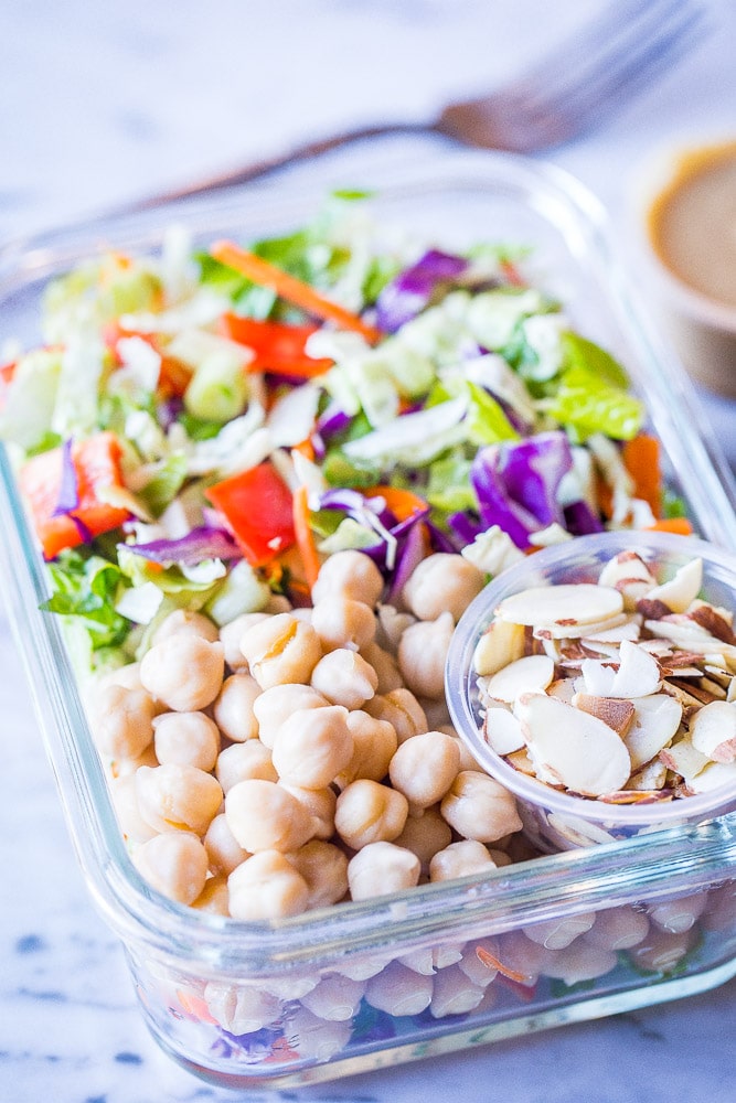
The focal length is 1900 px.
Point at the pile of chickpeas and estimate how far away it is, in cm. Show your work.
Location: (304, 750)
Endpoints: (112, 790), (446, 717)
Span in the image = √((446 - 112)² + (790 - 717)²) = 342 px
Physical span ≈ 5.2 cm
Distance from the camera = focal length × physical span / span in the image = 1900 × 5.2 / 342 = 28.9 cm
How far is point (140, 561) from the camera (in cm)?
31.9
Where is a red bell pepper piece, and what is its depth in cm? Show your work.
Location: (88, 486)
Endpoints: (44, 557), (105, 432)
Span in the image = √((105 - 44)² + (557 - 432)²) = 139 px
Physical span ≈ 2.4 cm
Distance from the camera = focal length × physical span / span in the image = 1900 × 2.4 / 139 = 32.8 cm
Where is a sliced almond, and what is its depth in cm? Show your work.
Location: (562, 606)
Endpoints: (496, 610), (622, 601)
Span in the image = √((622 - 496)² + (610 - 601)²) = 126 px
Physical span ≈ 2.0 cm
Distance from the camera = focal length × physical span / span in the image = 1900 × 2.0 / 126 = 30.2 cm
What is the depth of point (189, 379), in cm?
35.9
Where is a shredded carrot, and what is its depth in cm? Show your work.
Location: (290, 288)
Endpoints: (213, 246), (379, 339)
Span in the image = √((379 - 213)² + (339 - 246)²) = 190 px
Physical span ≈ 3.7 cm
Distance from the camera = focal length × physical span / span in the image = 1900 × 3.7 / 190 = 37.0 cm
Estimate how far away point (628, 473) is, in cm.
35.0
